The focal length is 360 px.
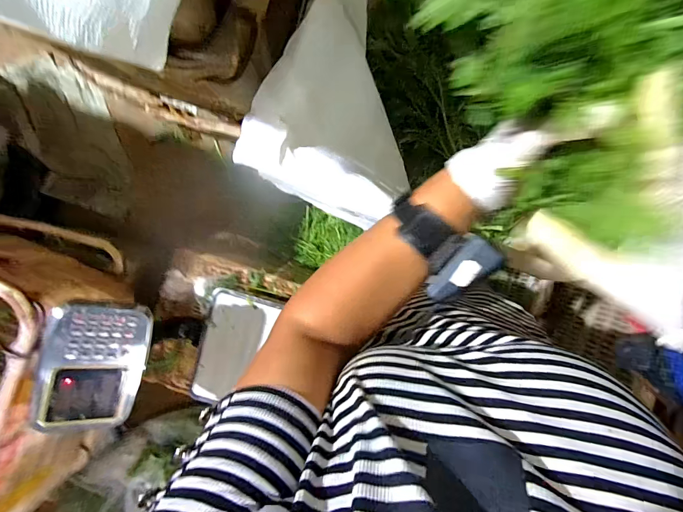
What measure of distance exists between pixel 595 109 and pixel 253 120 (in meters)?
0.36

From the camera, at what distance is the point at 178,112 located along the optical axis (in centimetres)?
81.4

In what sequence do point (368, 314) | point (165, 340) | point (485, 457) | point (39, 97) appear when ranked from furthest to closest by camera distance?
point (39, 97), point (165, 340), point (368, 314), point (485, 457)

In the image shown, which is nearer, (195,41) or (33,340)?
(195,41)

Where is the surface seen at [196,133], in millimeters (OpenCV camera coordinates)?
(-369, -310, 905)

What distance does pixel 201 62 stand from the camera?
0.45 metres

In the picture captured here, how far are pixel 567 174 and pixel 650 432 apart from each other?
16.9 cm

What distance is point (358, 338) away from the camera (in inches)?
12.69

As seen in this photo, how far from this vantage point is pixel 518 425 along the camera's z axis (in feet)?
0.71

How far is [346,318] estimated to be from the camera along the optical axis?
12.50 inches

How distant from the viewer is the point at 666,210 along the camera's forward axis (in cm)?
20.5

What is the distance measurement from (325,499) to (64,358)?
2.035 ft

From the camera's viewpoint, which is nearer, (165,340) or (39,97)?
(165,340)

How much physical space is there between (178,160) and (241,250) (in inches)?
15.58

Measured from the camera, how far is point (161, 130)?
49.52 inches

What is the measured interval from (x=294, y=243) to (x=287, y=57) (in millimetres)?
870

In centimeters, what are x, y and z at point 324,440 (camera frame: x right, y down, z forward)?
(-1.1, 11.8, 22.8)

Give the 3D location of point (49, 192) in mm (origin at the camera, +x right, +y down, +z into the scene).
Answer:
(-1026, -224, 1256)

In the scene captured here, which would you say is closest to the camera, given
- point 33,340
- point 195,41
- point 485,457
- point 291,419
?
point 485,457

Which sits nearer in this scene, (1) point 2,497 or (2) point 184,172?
(1) point 2,497

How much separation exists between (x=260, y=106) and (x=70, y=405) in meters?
0.62

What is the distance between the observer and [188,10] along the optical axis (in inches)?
15.58

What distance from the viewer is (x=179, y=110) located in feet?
2.67
